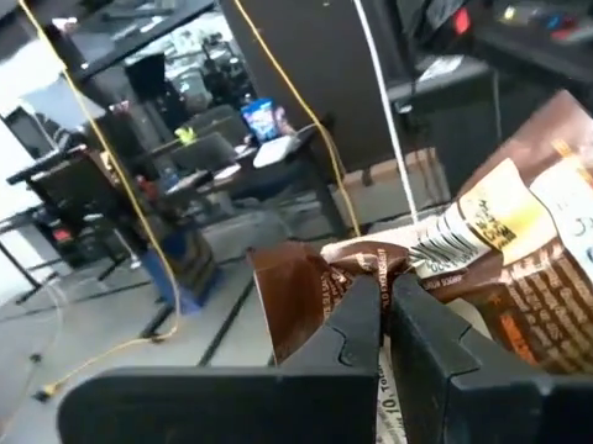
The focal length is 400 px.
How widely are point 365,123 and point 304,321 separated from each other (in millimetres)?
2264

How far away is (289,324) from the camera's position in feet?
0.347

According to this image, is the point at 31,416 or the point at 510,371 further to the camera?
the point at 31,416

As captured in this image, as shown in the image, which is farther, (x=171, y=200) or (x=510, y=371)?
(x=171, y=200)

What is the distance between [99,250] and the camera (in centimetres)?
396.8

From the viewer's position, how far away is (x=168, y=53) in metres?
3.186

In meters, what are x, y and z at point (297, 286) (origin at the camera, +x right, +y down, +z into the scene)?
(0.000, 0.017, 0.108)

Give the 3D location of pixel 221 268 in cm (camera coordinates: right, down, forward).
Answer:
(-54.8, 34.7, 305.3)

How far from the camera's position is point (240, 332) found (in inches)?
87.27

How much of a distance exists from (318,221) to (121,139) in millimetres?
1692

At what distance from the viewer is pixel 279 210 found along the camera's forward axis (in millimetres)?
3248

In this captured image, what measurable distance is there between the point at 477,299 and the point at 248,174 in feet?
5.887

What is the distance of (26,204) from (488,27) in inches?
166.96

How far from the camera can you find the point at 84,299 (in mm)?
3723

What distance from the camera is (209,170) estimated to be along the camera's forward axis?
2135 mm

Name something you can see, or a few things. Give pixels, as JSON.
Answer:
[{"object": "brown foil packet", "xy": [555, 271]}]

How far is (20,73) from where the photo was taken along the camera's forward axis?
345.5 cm

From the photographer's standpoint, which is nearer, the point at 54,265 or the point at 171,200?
the point at 171,200
